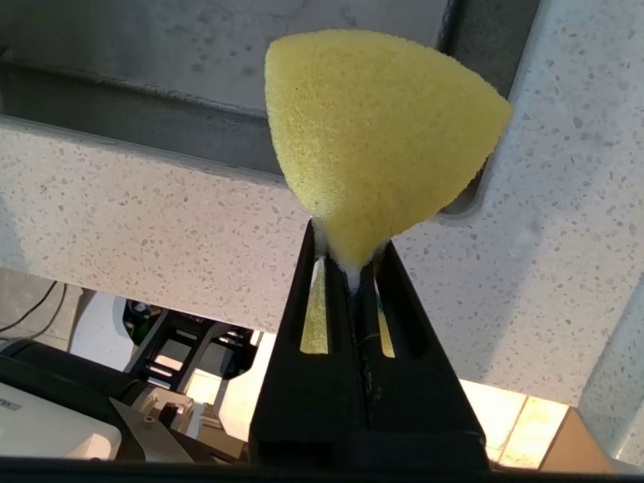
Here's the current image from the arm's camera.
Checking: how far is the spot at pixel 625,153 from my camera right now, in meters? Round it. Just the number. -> 0.24
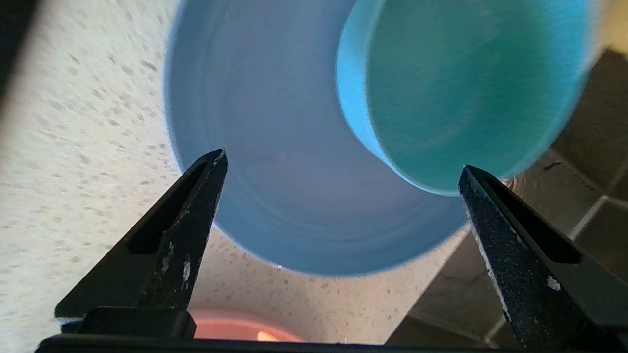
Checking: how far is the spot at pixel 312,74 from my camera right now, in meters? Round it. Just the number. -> 0.17
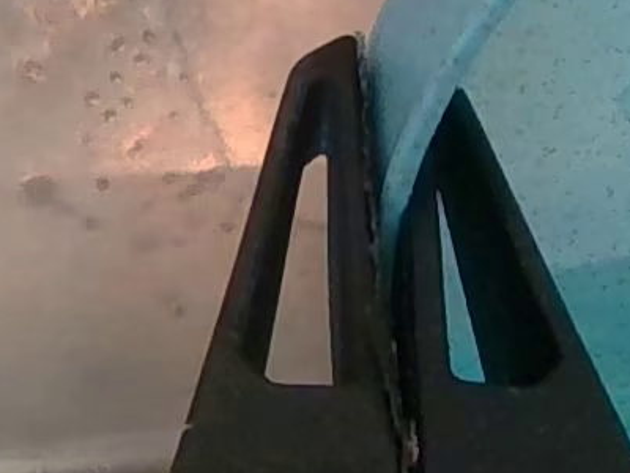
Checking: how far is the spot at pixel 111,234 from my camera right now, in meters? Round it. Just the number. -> 0.36
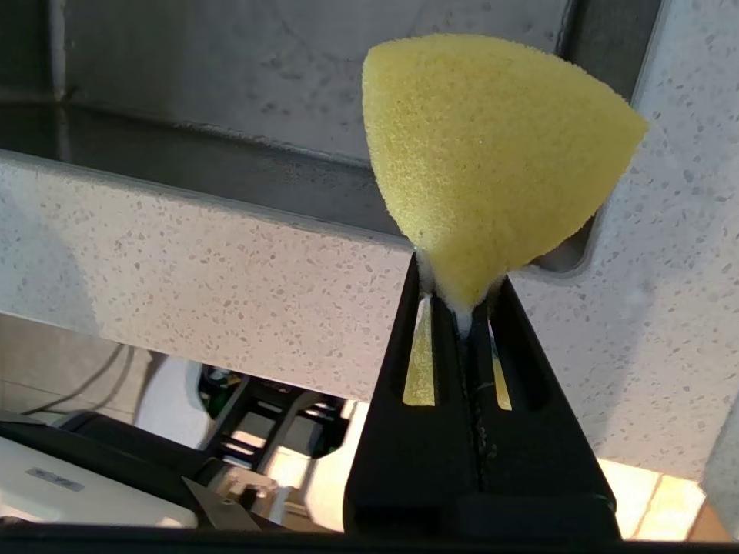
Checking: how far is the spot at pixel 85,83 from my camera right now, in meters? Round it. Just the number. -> 0.51
